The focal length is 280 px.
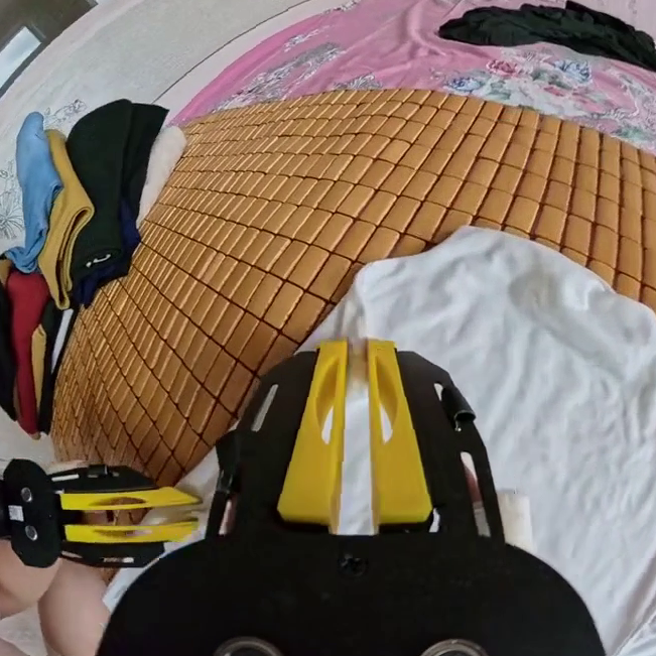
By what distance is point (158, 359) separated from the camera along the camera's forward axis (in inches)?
12.45

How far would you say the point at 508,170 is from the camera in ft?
0.731

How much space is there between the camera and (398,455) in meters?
0.067

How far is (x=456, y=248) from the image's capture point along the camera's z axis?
203 millimetres

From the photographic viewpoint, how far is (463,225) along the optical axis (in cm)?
22.0

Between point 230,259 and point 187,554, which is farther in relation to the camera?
point 230,259

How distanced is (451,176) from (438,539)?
0.298 meters

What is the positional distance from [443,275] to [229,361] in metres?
0.205

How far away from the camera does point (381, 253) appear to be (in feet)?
0.786

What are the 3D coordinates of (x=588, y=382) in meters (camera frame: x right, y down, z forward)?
(0.176, 0.035, 0.138)

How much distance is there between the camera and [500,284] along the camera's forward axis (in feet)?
0.605

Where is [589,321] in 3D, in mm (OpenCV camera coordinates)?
(181, -7, 143)

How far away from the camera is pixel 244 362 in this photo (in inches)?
9.99

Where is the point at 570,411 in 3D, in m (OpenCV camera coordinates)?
(0.161, 0.054, 0.139)

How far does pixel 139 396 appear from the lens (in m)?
0.314

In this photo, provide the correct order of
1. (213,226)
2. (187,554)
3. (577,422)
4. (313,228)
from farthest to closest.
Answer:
(213,226)
(313,228)
(577,422)
(187,554)

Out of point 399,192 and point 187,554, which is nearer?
point 187,554

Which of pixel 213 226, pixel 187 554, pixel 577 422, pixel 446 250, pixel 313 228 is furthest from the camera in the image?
pixel 213 226

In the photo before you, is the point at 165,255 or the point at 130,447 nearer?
the point at 130,447

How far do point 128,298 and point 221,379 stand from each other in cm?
29.7

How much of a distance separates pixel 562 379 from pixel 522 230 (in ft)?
0.422

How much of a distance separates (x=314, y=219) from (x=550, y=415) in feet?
0.898

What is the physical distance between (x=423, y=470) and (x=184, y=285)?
35.8 centimetres
